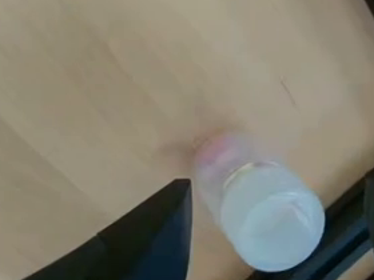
Prompt: Let's figure out how wide the pinkish bottle at (257, 212) is.
Response: 3.0 cm

Prompt: Give me the depth of the pinkish bottle at (257, 212).
Response: 13.8 cm

